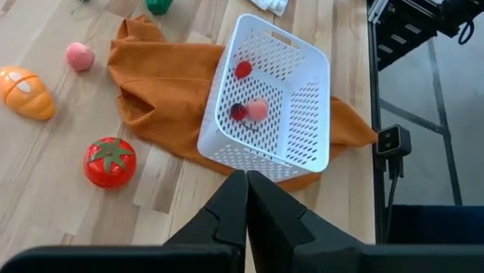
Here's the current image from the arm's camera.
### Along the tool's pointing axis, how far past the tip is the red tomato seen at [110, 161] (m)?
0.182 m.

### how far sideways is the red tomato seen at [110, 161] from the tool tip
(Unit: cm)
Left 12.6 cm.

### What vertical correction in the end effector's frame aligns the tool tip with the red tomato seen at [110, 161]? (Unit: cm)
Down 7.6 cm.

